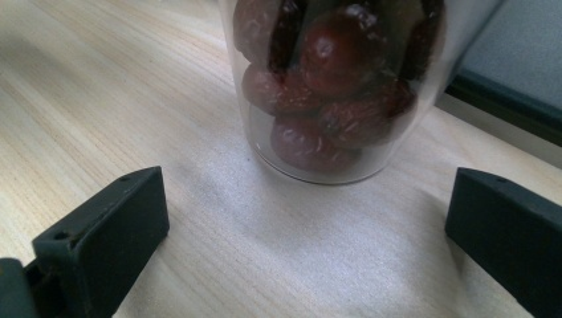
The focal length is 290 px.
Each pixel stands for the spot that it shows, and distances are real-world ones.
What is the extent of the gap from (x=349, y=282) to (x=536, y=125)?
0.09m

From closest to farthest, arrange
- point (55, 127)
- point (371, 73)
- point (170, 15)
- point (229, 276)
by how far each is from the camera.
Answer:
point (371, 73) < point (229, 276) < point (55, 127) < point (170, 15)

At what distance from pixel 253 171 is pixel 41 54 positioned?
119 mm

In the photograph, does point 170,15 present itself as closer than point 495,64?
No

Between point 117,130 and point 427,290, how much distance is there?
0.12 metres

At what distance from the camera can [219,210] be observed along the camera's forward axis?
0.10m

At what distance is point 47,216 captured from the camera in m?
0.10

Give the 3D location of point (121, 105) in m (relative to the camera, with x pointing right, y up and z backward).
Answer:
(-0.067, 0.022, -0.120)

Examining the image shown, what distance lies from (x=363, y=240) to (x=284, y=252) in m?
0.03

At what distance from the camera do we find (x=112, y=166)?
10.7 cm

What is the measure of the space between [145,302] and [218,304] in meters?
0.02

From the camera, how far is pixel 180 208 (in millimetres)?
100

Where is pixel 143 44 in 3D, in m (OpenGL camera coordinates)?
(-0.065, 0.055, -0.137)

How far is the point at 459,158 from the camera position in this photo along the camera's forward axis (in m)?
0.11

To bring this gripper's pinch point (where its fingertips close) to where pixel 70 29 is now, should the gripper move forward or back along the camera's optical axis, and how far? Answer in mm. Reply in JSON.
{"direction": "forward", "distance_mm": 29}

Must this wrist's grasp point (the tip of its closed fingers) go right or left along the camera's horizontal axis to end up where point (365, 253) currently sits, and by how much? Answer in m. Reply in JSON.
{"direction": "right", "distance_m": 0.018}

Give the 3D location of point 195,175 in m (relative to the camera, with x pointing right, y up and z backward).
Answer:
(-0.031, -0.006, -0.105)

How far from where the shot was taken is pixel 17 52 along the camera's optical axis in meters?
0.14

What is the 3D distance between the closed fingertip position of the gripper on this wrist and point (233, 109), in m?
0.04

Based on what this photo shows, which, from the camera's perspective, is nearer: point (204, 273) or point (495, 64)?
point (204, 273)

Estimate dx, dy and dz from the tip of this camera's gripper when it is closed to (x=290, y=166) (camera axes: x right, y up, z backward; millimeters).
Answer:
(-5, 4, 14)

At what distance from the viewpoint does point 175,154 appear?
10.9 cm

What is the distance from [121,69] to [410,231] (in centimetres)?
13.6

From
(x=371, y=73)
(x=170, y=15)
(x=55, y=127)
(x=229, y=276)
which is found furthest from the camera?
(x=170, y=15)

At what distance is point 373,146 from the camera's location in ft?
0.27

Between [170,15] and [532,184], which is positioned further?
[170,15]

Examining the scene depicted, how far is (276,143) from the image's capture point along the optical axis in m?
0.09
